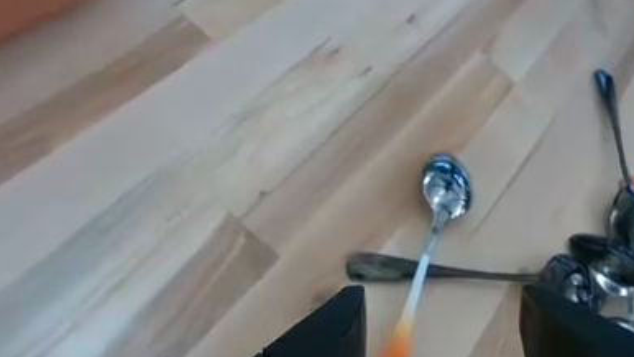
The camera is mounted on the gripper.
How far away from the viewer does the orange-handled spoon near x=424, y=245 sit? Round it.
Roughly 35 cm from the viewpoint.
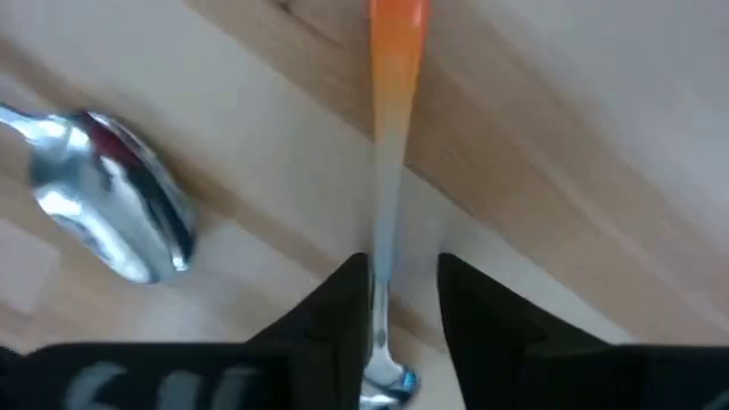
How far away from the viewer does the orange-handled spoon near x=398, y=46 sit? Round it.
Roughly 9 cm from the viewpoint.
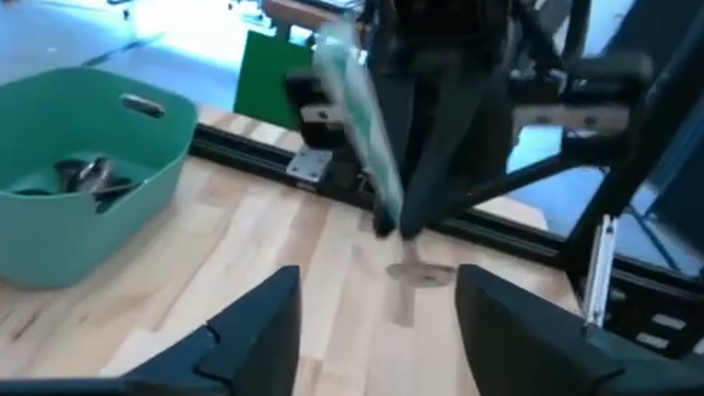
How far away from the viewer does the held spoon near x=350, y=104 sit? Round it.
Roughly 15 cm from the viewpoint.
